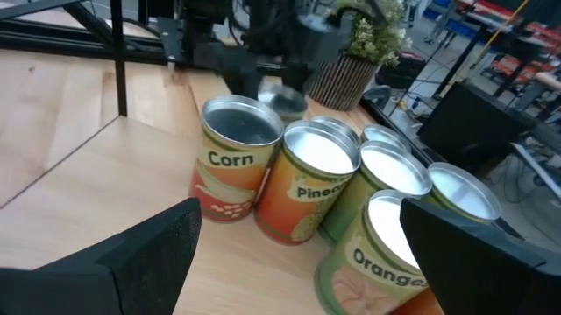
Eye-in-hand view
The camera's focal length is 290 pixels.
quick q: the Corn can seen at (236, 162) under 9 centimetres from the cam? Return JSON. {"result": false}
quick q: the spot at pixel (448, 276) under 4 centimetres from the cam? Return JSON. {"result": false}
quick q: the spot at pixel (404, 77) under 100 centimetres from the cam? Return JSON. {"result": false}
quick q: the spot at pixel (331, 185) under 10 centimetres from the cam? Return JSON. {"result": false}
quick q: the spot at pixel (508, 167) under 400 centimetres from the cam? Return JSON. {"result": true}
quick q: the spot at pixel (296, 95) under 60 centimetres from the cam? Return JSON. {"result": true}
